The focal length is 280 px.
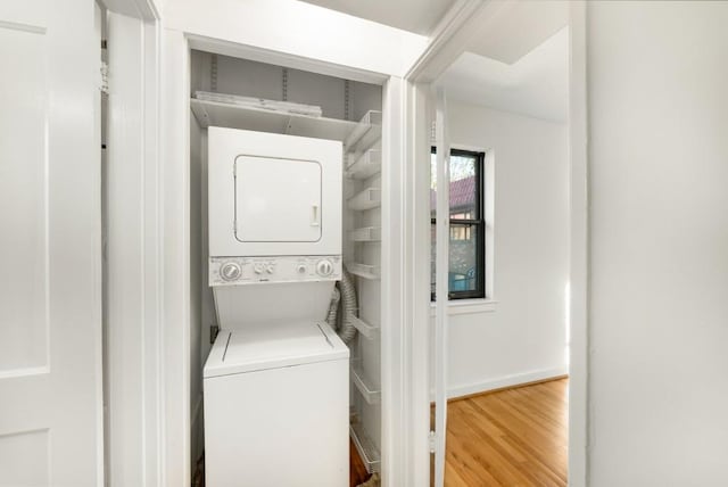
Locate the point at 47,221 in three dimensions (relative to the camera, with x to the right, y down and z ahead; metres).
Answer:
(-0.89, -0.06, 0.79)

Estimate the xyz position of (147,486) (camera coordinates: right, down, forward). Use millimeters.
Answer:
(-821, 920, 1075)

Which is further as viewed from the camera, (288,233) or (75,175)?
(288,233)

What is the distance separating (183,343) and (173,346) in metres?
0.04

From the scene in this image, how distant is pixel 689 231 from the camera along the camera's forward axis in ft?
1.42

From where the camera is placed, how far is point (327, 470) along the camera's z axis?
1.33 metres

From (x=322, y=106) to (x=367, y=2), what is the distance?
3.57 ft

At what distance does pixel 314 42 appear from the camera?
1.29 meters

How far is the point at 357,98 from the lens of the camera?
204 centimetres

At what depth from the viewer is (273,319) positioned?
1.69 metres

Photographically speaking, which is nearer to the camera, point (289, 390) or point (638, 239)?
point (638, 239)

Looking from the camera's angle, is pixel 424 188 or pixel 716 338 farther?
pixel 424 188

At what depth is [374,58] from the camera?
135cm

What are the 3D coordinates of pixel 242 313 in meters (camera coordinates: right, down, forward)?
(-0.70, 0.40, 1.63)

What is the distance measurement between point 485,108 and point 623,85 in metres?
2.29

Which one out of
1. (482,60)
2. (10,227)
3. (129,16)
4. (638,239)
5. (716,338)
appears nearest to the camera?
(716,338)

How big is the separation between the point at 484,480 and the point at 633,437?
5.12ft

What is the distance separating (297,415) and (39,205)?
118 cm

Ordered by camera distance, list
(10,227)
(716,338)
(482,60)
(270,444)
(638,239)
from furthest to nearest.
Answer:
(482,60), (270,444), (10,227), (638,239), (716,338)

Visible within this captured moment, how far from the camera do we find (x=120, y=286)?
1.01 metres

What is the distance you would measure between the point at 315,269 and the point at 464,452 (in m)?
1.60

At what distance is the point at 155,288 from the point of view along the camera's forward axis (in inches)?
42.3

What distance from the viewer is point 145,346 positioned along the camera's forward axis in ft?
3.46
